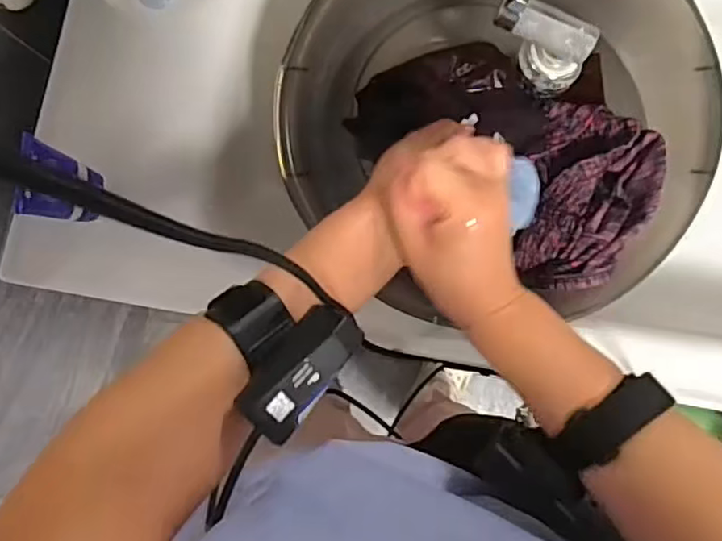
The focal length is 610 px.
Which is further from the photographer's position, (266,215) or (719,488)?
(266,215)

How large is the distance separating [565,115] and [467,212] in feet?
0.988

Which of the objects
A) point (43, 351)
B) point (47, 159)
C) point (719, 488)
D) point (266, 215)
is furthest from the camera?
point (43, 351)

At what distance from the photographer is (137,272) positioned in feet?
2.151

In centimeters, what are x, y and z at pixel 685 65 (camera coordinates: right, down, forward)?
(28.9, -18.5, 53.3)

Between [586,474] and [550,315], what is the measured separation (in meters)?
0.088

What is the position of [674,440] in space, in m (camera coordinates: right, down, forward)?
(0.164, 0.086, 0.341)

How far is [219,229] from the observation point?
0.598 m

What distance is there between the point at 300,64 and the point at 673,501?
1.282 feet

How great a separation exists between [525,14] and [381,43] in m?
0.237

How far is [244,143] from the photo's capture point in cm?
62.5

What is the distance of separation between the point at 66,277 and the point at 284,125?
280mm

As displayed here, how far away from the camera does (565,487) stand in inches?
14.71

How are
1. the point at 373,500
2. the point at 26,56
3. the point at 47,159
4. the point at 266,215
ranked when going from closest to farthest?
the point at 373,500, the point at 47,159, the point at 266,215, the point at 26,56

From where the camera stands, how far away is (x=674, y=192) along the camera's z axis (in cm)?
56.0

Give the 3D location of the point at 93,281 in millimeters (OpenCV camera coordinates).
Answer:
(-277, 8, 621)

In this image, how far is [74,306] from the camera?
1093 millimetres

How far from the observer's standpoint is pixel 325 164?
58.3 centimetres

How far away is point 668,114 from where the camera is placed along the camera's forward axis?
55.9 cm

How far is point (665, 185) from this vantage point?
0.567 meters

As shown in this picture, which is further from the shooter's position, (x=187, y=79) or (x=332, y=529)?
(x=187, y=79)

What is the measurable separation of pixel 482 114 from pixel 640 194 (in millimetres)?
165
